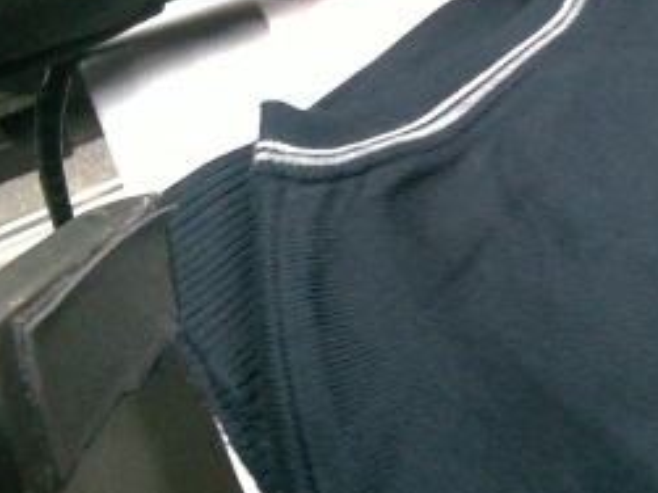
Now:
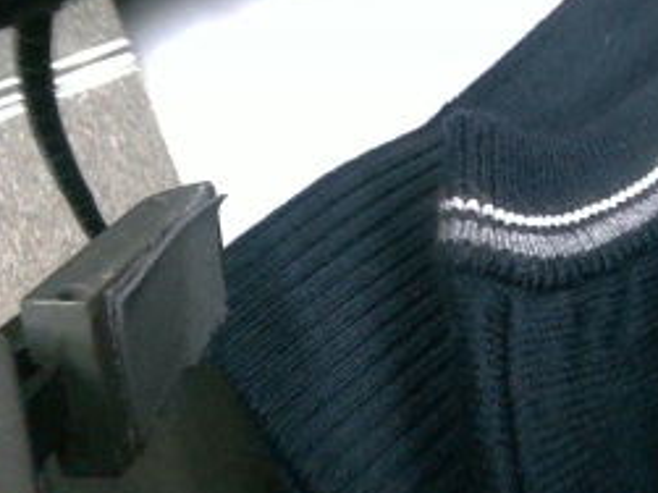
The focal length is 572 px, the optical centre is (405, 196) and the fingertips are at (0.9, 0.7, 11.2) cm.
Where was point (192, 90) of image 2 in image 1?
[143, 126]
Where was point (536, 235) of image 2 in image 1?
[308, 158]
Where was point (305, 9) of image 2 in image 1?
[229, 66]
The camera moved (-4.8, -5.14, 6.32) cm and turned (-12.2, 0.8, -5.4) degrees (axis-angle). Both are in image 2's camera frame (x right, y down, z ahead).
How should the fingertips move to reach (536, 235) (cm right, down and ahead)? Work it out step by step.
In image 1: (308, 158)
Lens distortion: small
Without the rotation = (308, 158) rotated by (12.2, -0.8, 5.4) degrees = (306, 22)
Shift in x = 306 - 536 = -230 px
Pixels from centre = 306 - 405 = -99 px
Depth = (focal length · move right - pixels from centre · move ahead) / shift = (572 · (-4.8) - (-99) · 6.32) / (-230) = (-2745.6 - (-625.68)) / (-230) = -2119.92 / (-230) = 9.2 cm
Right of the camera = (x - centre x) · depth / focal length = (536 - 405) · 9.2 / 572 = 2.1 cm
Down from the camera = (y - centre y) · depth / focal length = (235 - 196) · 9.2 / 572 = 0.6 cm
From the fingertips = (right, down, depth) - fingertips = (2.1, 0.6, 9.2) - (0.9, 0.7, 11.2) = (1.2, -0.1, -2.0) cm
If I closed now, would that point be between the fingertips? yes
